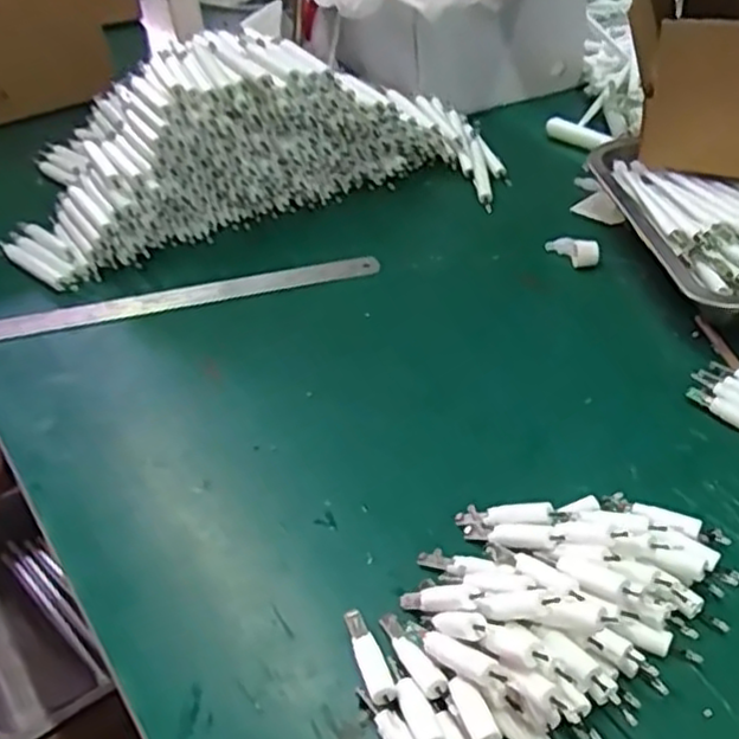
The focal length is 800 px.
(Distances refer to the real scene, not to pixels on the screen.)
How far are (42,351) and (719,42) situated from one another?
564 millimetres

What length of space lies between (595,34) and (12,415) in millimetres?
801

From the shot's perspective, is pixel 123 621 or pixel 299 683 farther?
pixel 123 621

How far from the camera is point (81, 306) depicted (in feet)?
2.290

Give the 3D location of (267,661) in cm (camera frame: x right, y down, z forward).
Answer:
(-5.2, 15.2, 41.9)

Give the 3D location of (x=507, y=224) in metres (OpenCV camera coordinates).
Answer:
(0.130, -0.133, 0.750)

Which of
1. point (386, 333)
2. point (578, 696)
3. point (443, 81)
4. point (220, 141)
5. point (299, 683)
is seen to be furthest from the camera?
point (443, 81)

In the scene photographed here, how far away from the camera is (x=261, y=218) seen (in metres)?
0.798

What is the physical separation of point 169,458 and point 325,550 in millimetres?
138

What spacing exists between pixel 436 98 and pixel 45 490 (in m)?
0.575

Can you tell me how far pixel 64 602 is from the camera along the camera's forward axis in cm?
101.0

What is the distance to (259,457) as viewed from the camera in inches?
21.48

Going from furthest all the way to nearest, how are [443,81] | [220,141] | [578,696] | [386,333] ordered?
[443,81]
[220,141]
[386,333]
[578,696]

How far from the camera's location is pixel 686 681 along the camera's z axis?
14.71 inches

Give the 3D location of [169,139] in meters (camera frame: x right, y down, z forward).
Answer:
(-0.159, -0.187, 0.723)

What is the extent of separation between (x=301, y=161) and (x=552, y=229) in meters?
0.238

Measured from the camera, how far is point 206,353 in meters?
0.644

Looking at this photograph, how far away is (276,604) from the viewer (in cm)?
45.2

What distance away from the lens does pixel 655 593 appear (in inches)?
15.08

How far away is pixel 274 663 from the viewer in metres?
0.417

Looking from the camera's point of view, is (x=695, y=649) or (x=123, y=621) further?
(x=123, y=621)

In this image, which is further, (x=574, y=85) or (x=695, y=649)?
(x=574, y=85)

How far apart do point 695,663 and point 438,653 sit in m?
0.132
